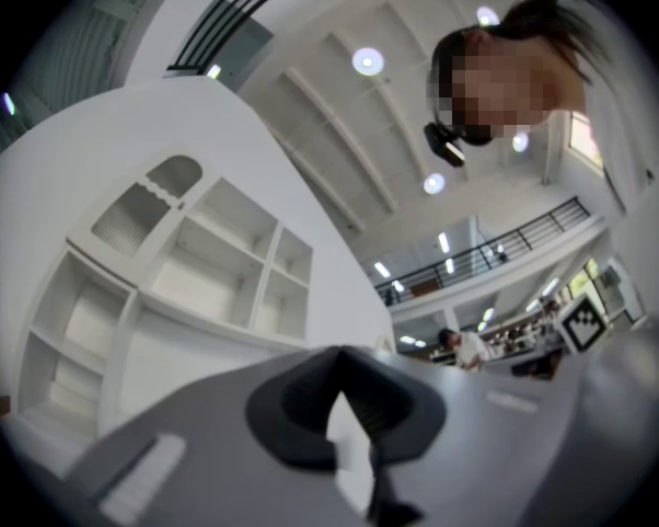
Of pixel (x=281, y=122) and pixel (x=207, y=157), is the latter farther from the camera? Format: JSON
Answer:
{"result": false}
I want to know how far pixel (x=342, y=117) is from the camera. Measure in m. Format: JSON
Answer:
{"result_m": 3.61}
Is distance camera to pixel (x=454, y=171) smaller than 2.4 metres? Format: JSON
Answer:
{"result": false}
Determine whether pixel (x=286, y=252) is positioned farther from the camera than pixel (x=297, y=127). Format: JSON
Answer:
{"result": false}
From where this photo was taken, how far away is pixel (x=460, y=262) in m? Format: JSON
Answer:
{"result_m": 4.08}
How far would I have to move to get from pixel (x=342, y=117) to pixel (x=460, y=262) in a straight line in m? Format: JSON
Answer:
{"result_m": 5.33}
